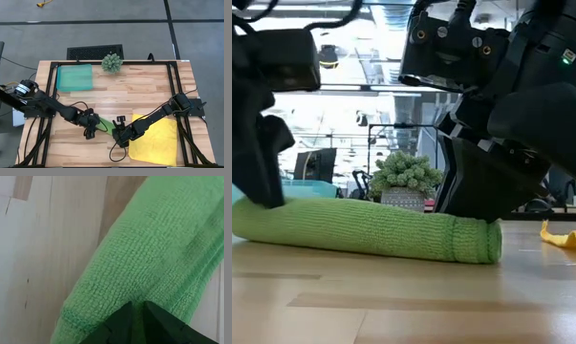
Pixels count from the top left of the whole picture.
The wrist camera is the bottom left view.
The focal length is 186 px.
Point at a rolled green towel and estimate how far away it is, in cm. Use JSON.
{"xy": [164, 263], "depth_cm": 10.1}
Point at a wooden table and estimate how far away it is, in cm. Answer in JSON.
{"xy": [3, 258], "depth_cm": 9.2}
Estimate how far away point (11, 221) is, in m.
0.095
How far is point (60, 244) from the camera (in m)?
0.099
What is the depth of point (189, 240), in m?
0.108
